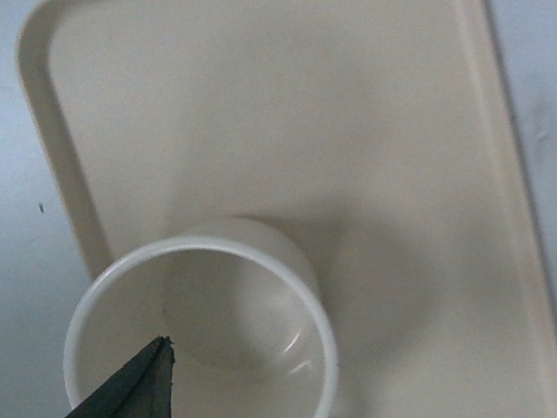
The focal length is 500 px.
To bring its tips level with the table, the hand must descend 15.2 centimeters.
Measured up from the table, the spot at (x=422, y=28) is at 0.0 centimeters.
